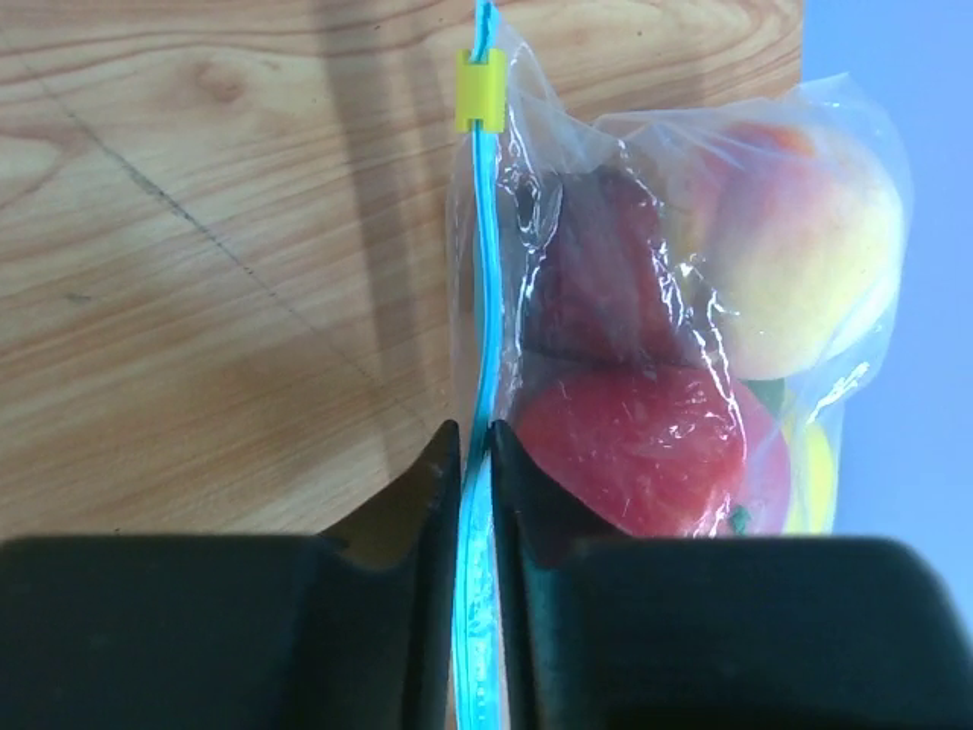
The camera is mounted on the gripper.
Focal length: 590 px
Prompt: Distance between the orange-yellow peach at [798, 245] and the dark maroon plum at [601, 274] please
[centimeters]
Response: 5.6 centimeters or so.

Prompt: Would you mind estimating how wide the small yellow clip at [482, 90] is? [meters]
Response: Looks like 0.011 meters.

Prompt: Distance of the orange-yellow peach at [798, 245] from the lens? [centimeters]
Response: That's 16.3 centimeters.

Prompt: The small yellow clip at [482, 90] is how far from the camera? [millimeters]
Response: Approximately 130 millimeters.

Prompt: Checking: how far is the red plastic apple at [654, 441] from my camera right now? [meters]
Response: 0.149 meters, roughly.

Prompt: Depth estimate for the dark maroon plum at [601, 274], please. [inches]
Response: Depth: 6.4 inches.

